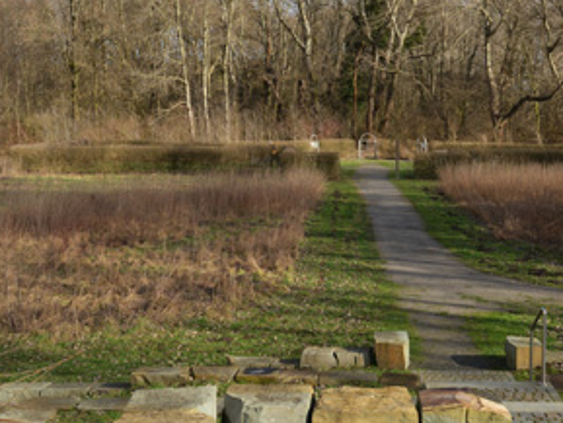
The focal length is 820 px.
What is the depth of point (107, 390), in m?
7.58
